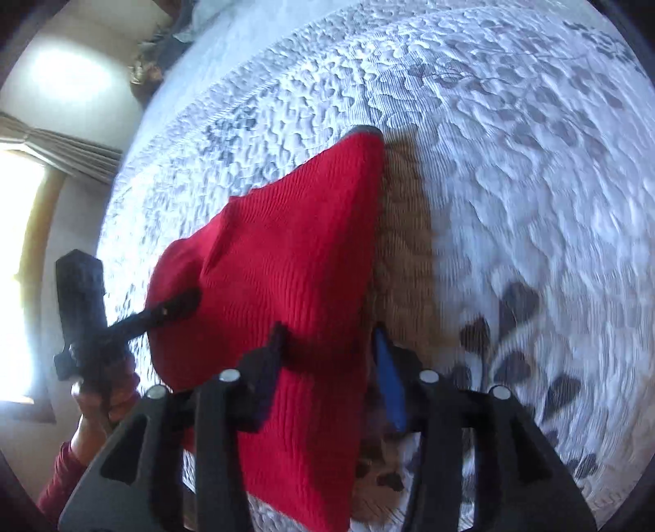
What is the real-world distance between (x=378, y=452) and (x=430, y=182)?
0.178 metres

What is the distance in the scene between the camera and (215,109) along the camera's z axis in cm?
39.2

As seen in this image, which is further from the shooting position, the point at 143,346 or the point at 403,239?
the point at 143,346

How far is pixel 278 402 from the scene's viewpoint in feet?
0.369

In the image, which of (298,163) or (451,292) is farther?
(298,163)

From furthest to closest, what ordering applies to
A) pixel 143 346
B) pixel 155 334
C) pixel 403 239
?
pixel 143 346 > pixel 155 334 > pixel 403 239

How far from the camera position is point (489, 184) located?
0.409 feet

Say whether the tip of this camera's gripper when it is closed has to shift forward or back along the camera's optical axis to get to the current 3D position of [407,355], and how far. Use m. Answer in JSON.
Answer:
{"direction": "back", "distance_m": 0.038}

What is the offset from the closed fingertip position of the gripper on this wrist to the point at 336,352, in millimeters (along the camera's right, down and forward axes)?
(3, 4, -12)

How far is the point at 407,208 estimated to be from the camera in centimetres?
15.1

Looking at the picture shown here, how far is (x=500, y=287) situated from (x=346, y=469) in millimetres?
134

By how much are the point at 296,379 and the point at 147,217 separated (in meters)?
0.537

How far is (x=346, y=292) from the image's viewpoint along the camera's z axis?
122 millimetres

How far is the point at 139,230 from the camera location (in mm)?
456

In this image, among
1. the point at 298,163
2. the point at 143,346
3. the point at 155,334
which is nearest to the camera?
the point at 155,334

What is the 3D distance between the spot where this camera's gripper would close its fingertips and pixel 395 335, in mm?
40

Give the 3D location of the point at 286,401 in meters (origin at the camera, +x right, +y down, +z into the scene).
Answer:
(-0.021, 0.066, 0.111)

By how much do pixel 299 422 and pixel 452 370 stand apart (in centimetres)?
8.7

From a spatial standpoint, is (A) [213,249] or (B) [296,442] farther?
(A) [213,249]

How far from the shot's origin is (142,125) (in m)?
0.763

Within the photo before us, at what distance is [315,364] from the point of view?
4.49 inches

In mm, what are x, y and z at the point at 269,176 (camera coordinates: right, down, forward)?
(-63, -98, 251)

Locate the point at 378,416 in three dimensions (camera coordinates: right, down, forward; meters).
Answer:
(0.031, 0.091, 0.134)

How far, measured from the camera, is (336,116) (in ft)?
0.688

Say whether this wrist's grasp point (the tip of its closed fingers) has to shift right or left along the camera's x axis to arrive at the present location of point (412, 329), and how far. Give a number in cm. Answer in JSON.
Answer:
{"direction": "right", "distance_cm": 4.7}

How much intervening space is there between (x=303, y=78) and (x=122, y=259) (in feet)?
1.966

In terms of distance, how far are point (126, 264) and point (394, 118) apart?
62.8 cm
